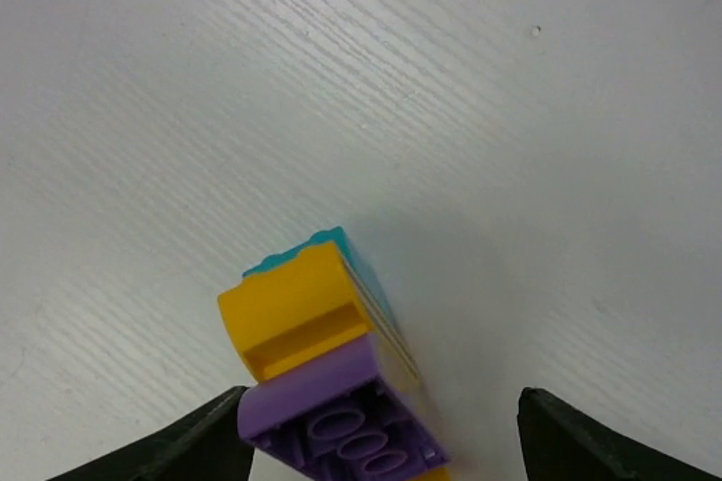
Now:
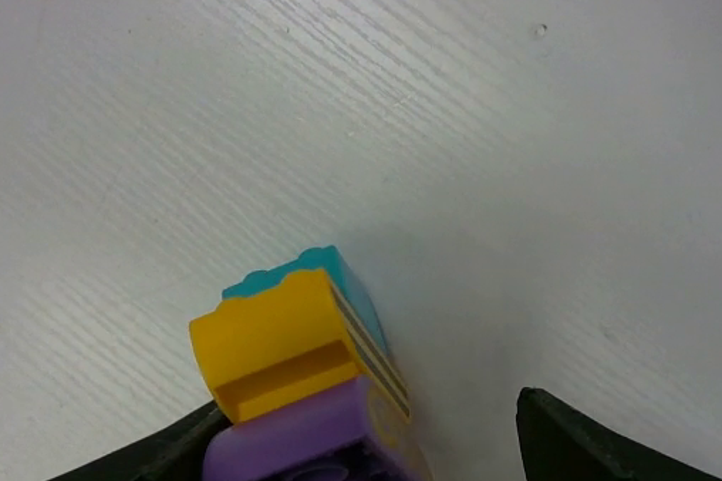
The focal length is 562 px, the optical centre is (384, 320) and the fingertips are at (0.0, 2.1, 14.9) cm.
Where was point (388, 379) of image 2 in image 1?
[397, 345]
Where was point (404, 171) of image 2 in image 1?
[412, 160]
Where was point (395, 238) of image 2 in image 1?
[404, 221]
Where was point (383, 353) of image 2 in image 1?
[390, 324]
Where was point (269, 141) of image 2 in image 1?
[290, 133]
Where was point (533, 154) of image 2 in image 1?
[530, 144]
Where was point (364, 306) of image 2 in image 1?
[373, 285]
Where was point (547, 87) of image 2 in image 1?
[543, 82]
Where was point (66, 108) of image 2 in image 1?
[104, 105]
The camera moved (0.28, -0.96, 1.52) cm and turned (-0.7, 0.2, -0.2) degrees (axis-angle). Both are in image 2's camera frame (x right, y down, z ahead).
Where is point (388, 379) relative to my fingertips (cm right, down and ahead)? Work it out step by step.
Same point in image 1: (397, 345)
Lens distortion: small
Without the rotation = (397, 345) rotated by (0.7, -0.2, 0.2) degrees = (395, 338)
Disparity in y = 338 - 379 = -41 px
Pixels from centre = 338 - 320 = 18 px
Depth = (focal length · move down - pixels from centre · move ahead) / disparity = (562 · (-0.96) - 18 · 1.52) / (-41) = (-539.52 - 27.36) / (-41) = -566.88 / (-41) = 13.8 cm
Right of the camera = (x - centre x) · depth / focal length = (388 - 384) · 13.8 / 562 = 0.1 cm
Down from the camera = (y - centre y) · depth / focal length = (379 - 320) · 13.8 / 562 = 1.4 cm
Offset = (right, down, depth) - fingertips = (0.1, 1.4, 13.8) - (0.0, 2.1, 14.9) = (0.1, -0.7, -1.1) cm
Between the fingers? maybe
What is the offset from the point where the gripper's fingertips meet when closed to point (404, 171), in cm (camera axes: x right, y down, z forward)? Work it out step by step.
Same point in image 1: (412, 160)
Lens distortion: small
Without the rotation = (412, 160) rotated by (0.7, -0.2, 0.2) degrees = (411, 153)
Disparity in y = 153 - 171 = -18 px
Pixels from centre = 153 - 320 = -167 px
Depth = (focal length · move down - pixels from centre · move ahead) / disparity = (562 · (-0.96) - (-167) · 1.52) / (-18) = (-539.52 - (-253.84)) / (-18) = -285.68 / (-18) = 15.9 cm
Right of the camera = (x - centre x) · depth / focal length = (404 - 384) · 15.9 / 562 = 0.6 cm
Down from the camera = (y - centre y) · depth / focal length = (171 - 320) · 15.9 / 562 = -4.2 cm
Offset = (right, down, depth) - fingertips = (0.6, -4.2, 15.9) - (0.0, 2.1, 14.9) = (0.6, -6.3, 1.0) cm
Between the fingers? no
